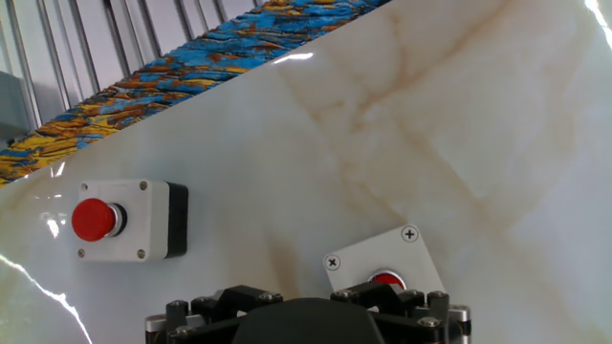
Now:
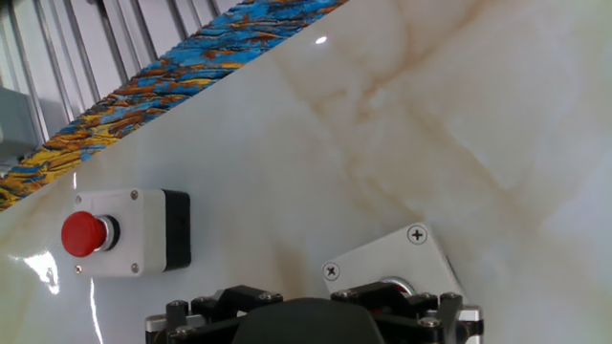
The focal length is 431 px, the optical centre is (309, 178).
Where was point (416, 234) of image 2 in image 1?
[408, 233]
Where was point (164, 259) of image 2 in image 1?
[166, 247]
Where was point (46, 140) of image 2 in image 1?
[39, 126]
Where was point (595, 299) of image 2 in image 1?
[547, 296]
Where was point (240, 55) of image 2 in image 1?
[245, 61]
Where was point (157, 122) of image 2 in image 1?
[158, 117]
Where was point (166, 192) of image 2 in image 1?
[170, 185]
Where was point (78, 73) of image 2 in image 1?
[78, 62]
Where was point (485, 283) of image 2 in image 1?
[456, 279]
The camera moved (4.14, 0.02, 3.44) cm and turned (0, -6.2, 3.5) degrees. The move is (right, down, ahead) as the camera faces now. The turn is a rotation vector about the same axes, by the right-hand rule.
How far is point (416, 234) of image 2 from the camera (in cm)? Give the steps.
Match in image 1: (408, 233)
Lens distortion: small
Without the rotation = (408, 233) rotated by (0, 6.2, -3.5) degrees = (462, 227)
Parallax in x = 462 - 416 = 46 px
Pixels from centre = 462 - 309 = 153 px
Depth = (focal length * move right - pixels from centre * move ahead) / parallax = (431 * 4.14 - 153 * 3.44) / 46 = (1784.34 - 526.32) / 46 = 1258.02 / 46 = 27.3 cm
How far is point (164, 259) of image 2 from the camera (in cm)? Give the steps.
Match in image 1: (166, 247)
Lens distortion: small
Without the rotation = (166, 247) rotated by (0, 6.2, -3.5) degrees = (220, 252)
Parallax in x = 220 - 164 = 56 px
Pixels from centre = 220 - 309 = -89 px
Depth = (focal length * move right - pixels from centre * move ahead) / parallax = (431 * 4.14 - (-89) * 3.44) / 56 = (1784.34 - (-306.16)) / 56 = 2090.5 / 56 = 37.3 cm
